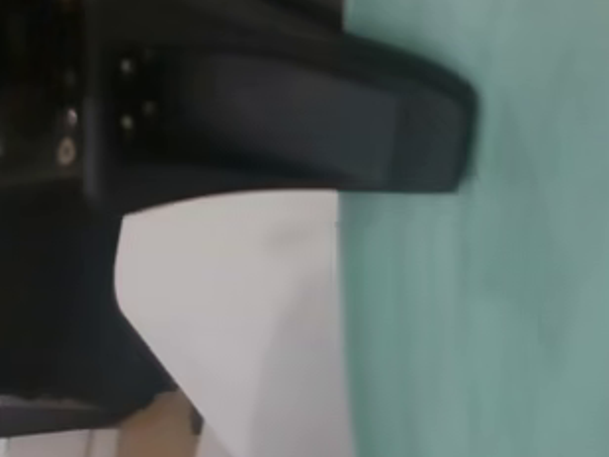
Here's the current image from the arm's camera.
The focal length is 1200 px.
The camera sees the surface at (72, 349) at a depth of 103.8 centimetres.
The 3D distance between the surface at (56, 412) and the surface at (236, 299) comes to 50.7 centimetres.
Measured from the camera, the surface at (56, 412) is 108.3 centimetres away.
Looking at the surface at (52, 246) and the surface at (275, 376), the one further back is the surface at (52, 246).
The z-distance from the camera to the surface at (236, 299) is 63.1 centimetres.
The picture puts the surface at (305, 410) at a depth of 56.1 centimetres.
